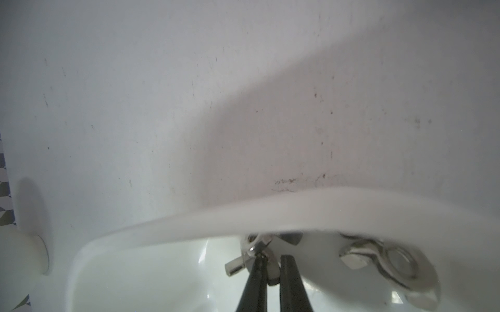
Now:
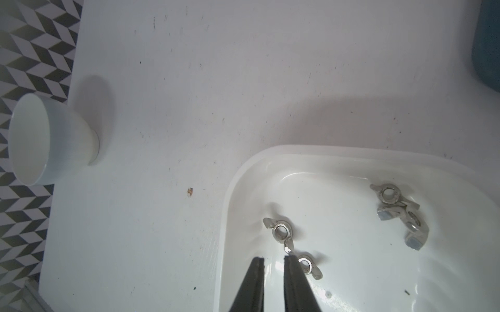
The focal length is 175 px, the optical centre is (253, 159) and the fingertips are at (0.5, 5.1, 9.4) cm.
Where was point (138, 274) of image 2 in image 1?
out of view
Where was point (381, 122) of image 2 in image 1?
[303, 107]
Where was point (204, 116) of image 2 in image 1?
[113, 185]
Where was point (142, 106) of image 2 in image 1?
[64, 195]
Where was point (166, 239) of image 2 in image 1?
out of view
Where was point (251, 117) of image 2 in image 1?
[153, 166]
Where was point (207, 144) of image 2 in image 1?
[125, 218]
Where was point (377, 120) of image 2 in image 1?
[296, 105]
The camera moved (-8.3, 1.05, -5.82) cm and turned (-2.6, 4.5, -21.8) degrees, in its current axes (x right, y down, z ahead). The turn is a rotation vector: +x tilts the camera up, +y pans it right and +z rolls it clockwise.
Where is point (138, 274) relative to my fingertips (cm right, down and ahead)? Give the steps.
Match in image 1: out of view, so can't triangulate
Depth by eye ≈ 25.0 cm
Right of the camera ≈ -16.6 cm
Down from the camera ≈ 15.3 cm
From the fingertips = (right, down, depth) − fingertips = (-16.6, 15.3, 25.0) − (0.5, 5.1, 9.4) = (-17.1, 10.2, 15.6) cm
Between the fingers? no
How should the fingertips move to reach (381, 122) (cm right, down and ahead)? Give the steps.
Match in image 1: (303, 107)
Lens distortion: small
Without the rotation = (303, 107) rotated by (2.6, -4.5, 21.8) degrees = (306, 119)
Shift in x = 306 − 381 = -75 px
Pixels from centre = 306 − 253 = 53 px
Depth = (focal length × move right − pixels from centre × move ahead) / shift = (175 × (-8.3) − 53 × (-5.82)) / (-75) = (-1452.5 − (-308.46)) / (-75) = -1144.04 / (-75) = 15.3 cm
Right of the camera ≈ 11.2 cm
Down from the camera ≈ -3.0 cm
From the fingertips = (right, down, depth) − fingertips = (11.2, -3.0, 15.3) − (0.5, 5.1, 9.4) = (10.7, -8.1, 5.9) cm
Between the fingers? no
